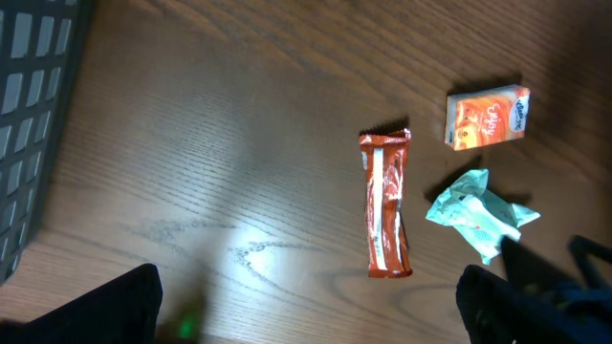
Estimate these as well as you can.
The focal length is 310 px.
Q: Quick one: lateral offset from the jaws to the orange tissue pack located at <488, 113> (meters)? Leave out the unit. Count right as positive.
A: 0.172
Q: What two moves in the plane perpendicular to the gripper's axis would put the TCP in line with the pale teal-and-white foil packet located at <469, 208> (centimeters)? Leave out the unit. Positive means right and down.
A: (16.5, 10.0)
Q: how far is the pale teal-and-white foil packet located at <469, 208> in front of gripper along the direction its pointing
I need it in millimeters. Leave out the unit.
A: 198
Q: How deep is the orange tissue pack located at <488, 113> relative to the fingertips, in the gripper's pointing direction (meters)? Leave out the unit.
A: 0.219
